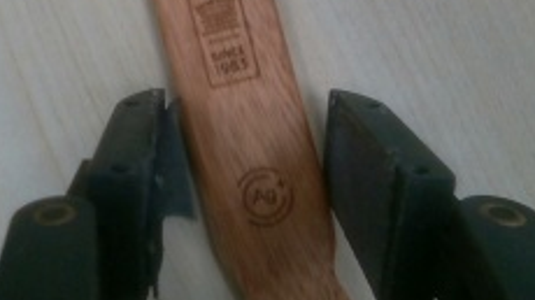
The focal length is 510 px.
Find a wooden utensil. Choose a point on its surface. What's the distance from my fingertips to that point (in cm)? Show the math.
Where the fingertips would meet: pixel (239, 124), depth ≈ 11.2 cm
Wooden utensil: pixel (231, 50), depth ≈ 10.8 cm
Forward = object depth − fingertip depth = 10.8 − 11.2 = -0.4 cm
Right of the fingertips ≈ -0.2 cm
Down from the fingertips ≈ -1.6 cm
Distance = √(forward² + right² + down²) = √((-0.4)² + (-0.2)² + (-1.6)²) = 1.7 cm
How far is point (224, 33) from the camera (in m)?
0.108
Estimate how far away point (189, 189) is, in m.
0.100
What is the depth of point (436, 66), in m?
0.116
